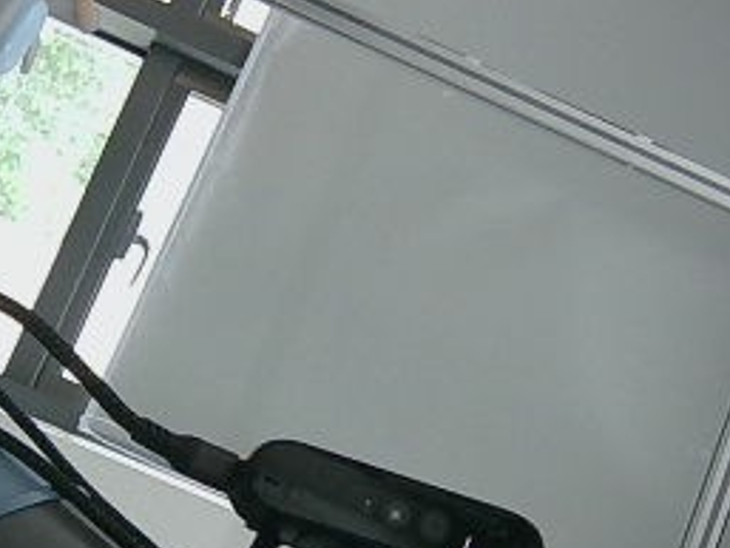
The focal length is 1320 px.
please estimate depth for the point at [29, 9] 767 millimetres
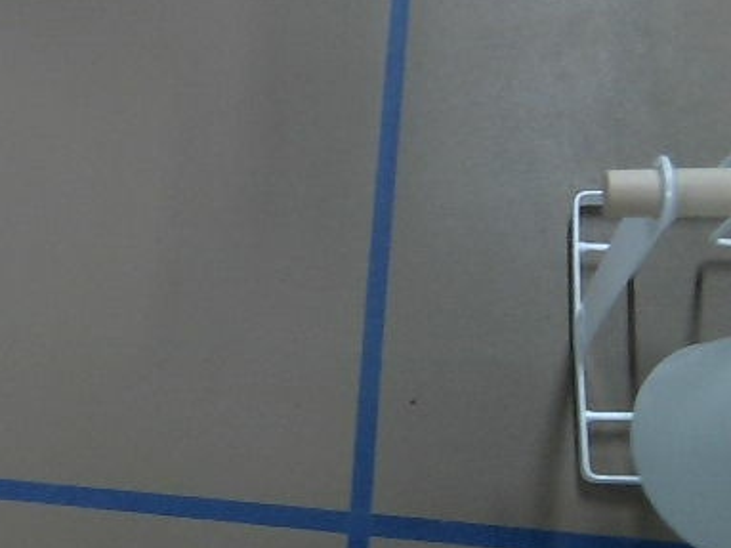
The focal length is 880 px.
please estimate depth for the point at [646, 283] 418 millimetres
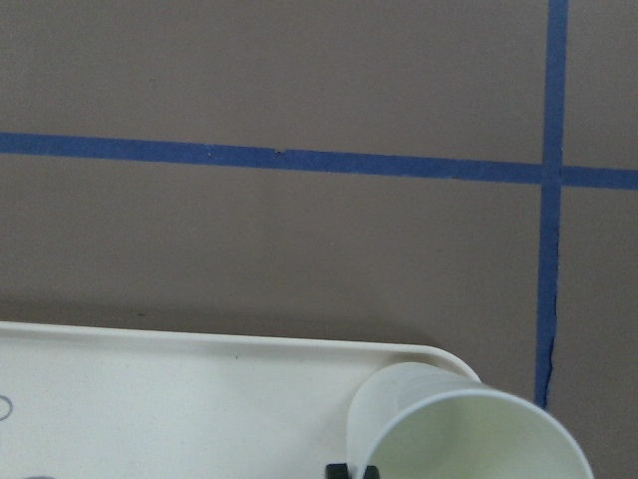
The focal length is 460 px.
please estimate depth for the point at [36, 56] 217 millimetres
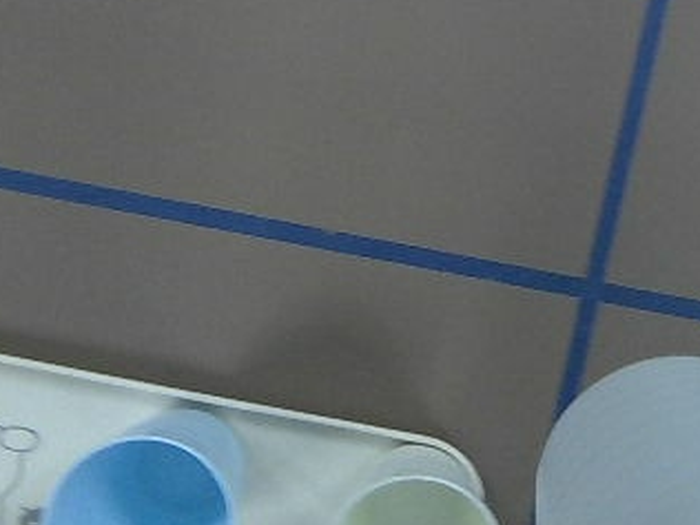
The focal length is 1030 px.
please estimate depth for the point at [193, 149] 494 millimetres
